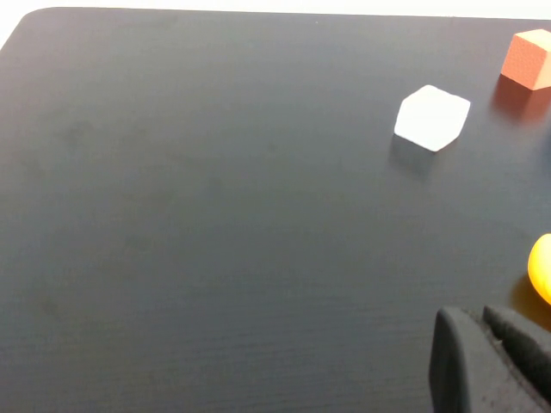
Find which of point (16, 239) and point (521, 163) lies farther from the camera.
point (521, 163)

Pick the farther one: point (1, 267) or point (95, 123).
point (95, 123)

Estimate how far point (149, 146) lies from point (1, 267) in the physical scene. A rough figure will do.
13 centimetres

